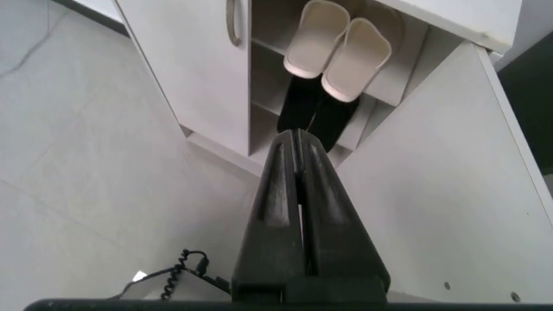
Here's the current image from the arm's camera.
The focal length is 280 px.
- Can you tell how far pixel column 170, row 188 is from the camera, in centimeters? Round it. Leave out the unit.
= 97
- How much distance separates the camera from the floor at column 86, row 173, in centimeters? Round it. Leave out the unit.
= 98
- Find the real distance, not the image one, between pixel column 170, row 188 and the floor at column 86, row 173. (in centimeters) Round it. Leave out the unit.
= 30
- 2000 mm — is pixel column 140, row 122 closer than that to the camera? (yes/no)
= Yes
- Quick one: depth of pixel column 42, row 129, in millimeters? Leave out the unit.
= 1035
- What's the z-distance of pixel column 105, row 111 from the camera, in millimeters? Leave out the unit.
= 1065
